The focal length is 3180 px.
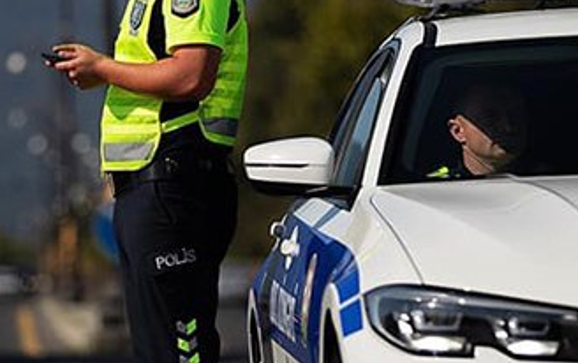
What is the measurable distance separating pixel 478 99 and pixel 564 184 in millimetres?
747

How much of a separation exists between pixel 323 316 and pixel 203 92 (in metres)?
1.15

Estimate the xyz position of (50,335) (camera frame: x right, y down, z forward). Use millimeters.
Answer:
(-3996, 2581, 53227)

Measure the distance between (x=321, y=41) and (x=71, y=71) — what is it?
69599 mm

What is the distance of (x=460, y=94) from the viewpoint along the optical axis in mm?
9027

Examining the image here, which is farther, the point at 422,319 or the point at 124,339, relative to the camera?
the point at 124,339

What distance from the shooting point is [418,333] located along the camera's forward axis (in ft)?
24.0

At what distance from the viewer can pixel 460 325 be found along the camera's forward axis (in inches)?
287

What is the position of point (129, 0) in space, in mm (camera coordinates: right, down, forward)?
(-460, -522, 9183)

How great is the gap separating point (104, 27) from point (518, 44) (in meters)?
37.2

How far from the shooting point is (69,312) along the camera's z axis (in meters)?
68.0

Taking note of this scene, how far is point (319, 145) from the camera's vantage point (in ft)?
29.5

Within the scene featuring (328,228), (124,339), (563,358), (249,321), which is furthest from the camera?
(124,339)

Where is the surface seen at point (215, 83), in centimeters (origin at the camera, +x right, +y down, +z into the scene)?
(-21, -28, 915)

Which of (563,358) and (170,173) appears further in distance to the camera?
(170,173)

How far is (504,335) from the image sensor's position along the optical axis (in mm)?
7232

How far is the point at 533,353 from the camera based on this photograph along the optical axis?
7.19 m

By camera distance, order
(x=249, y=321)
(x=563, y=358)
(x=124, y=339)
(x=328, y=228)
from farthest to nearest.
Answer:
1. (x=124, y=339)
2. (x=249, y=321)
3. (x=328, y=228)
4. (x=563, y=358)

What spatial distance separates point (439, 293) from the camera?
7.34m

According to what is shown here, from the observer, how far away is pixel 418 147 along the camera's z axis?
8847 mm

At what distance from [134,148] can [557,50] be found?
125cm

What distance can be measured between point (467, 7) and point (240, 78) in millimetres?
856

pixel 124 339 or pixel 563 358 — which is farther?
pixel 124 339
